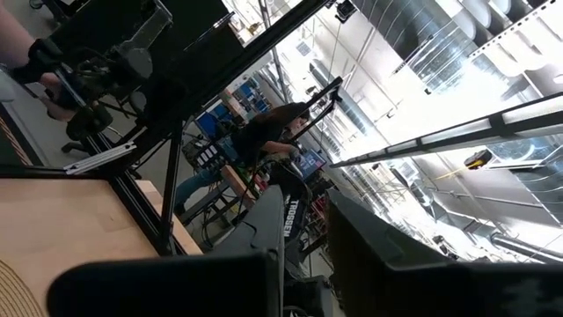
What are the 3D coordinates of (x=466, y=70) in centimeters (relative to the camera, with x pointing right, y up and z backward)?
(157.4, 73.0, -236.7)

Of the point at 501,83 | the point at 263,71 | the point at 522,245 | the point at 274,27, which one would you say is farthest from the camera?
the point at 263,71

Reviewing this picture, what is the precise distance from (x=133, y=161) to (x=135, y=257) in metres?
0.244

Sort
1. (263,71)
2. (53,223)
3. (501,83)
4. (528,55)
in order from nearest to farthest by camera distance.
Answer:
(53,223) < (528,55) < (501,83) < (263,71)

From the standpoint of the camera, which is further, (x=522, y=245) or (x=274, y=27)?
(x=522, y=245)

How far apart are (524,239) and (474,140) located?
2.540m

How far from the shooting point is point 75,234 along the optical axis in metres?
0.503

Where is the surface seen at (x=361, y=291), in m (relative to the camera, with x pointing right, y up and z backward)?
(0.020, -0.032, -0.067)

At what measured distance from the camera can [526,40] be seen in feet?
5.852

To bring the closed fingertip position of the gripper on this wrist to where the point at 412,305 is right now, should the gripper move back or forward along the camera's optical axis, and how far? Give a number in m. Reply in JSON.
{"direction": "back", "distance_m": 0.063}

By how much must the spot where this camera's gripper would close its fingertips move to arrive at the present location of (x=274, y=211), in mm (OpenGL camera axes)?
(-12, 3, 26)

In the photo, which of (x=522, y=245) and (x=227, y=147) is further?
(x=522, y=245)

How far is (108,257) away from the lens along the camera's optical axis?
53.2 centimetres

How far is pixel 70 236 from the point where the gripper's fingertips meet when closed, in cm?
54.8

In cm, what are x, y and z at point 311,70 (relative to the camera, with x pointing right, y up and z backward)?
(53.1, 139.6, -456.9)

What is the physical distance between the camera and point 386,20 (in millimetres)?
2644

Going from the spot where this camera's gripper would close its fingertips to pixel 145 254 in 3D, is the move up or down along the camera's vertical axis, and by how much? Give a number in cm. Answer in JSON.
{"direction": "down", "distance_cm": 19.7}

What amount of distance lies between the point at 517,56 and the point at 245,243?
2.519 m

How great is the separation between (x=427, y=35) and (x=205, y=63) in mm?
2140

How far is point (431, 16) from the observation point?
2248mm

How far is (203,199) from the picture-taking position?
218.3cm

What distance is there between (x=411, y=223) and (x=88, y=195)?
5.066 m

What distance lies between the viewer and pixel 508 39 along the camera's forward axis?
185.3 cm

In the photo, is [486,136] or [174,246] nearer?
[174,246]

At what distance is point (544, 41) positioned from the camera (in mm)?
1716

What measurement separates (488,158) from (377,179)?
1965 mm

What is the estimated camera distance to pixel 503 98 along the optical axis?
2337 mm
